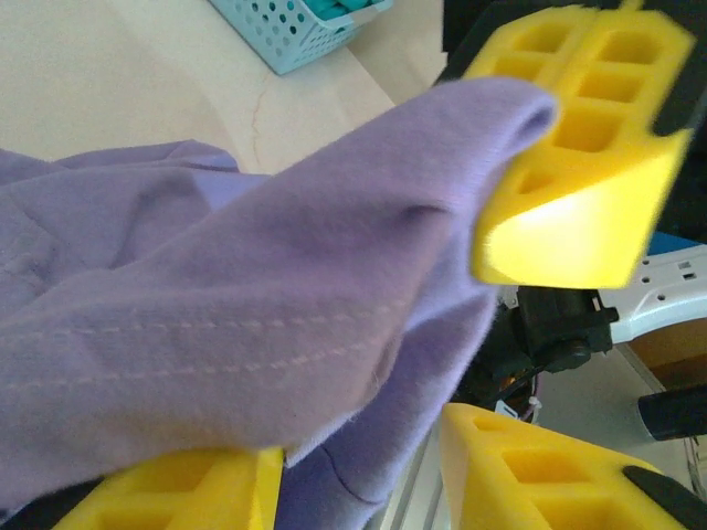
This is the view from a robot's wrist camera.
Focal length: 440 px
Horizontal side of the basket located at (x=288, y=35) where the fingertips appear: right
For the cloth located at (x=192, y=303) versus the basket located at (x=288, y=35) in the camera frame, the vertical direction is down.
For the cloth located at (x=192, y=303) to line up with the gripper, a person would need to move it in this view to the right.
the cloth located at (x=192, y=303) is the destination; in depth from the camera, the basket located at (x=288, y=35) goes closer
